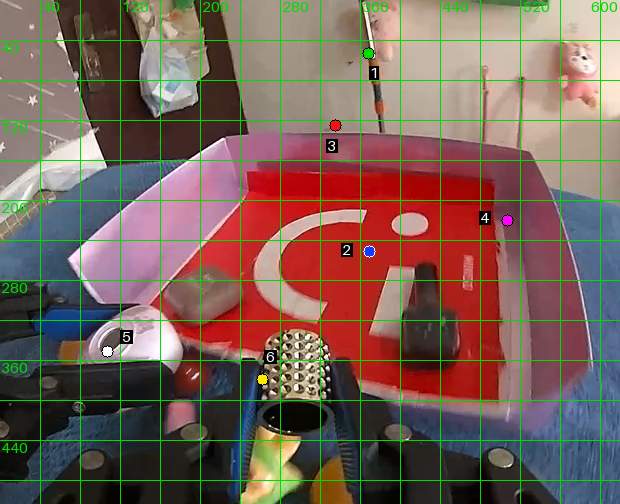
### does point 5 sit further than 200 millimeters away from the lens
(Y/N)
N

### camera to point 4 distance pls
275 millimeters

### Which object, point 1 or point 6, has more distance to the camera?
Point 1

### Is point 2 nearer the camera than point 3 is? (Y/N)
Y

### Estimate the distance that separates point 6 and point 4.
265 millimeters

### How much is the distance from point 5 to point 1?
1251 millimeters

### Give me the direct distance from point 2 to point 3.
1276 millimeters

